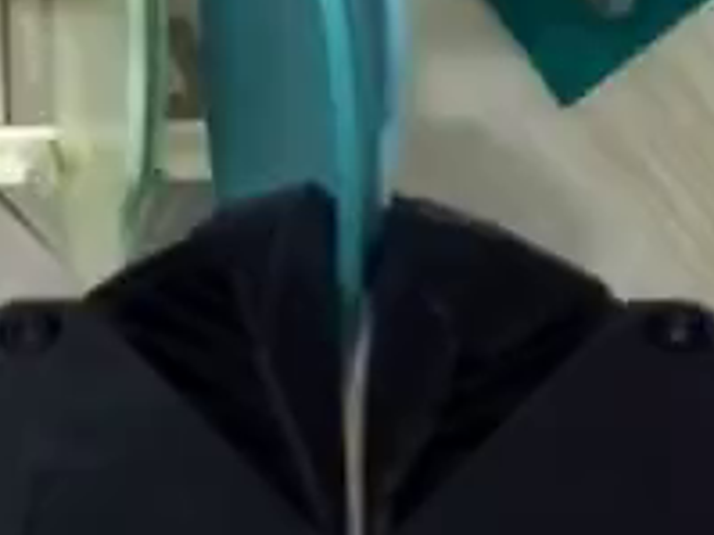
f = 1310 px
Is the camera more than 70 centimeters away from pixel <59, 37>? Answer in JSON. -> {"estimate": false}
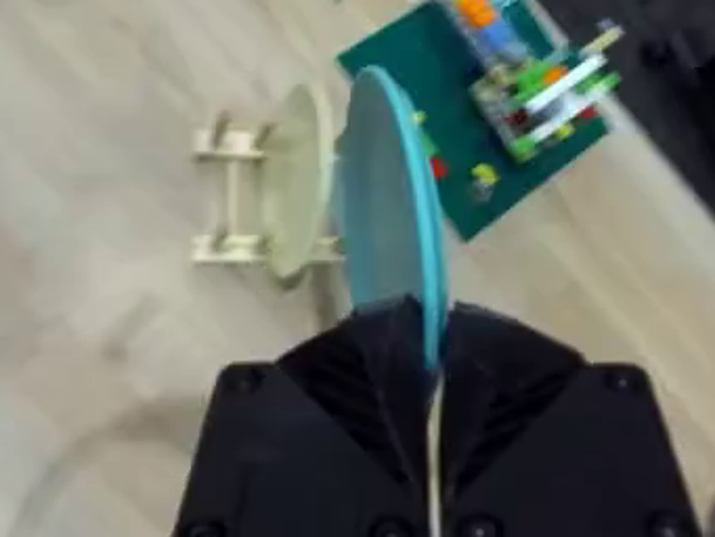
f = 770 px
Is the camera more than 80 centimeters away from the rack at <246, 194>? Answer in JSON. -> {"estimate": false}
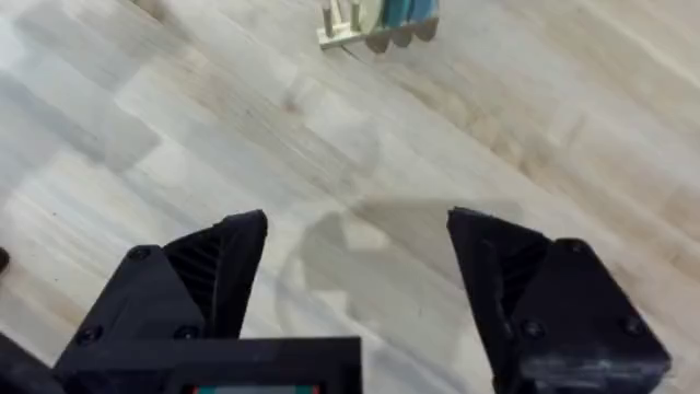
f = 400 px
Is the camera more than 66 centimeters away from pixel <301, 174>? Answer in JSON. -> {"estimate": false}
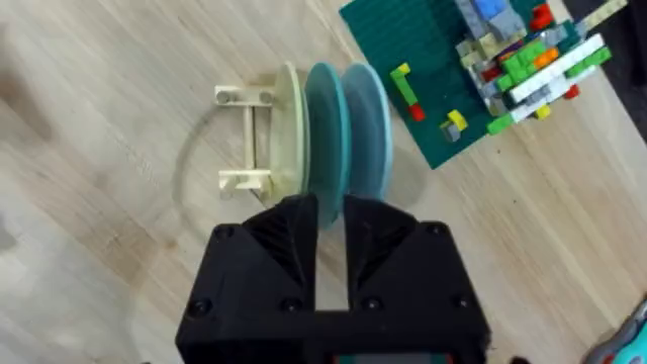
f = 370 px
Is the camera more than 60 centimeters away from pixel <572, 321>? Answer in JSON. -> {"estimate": false}
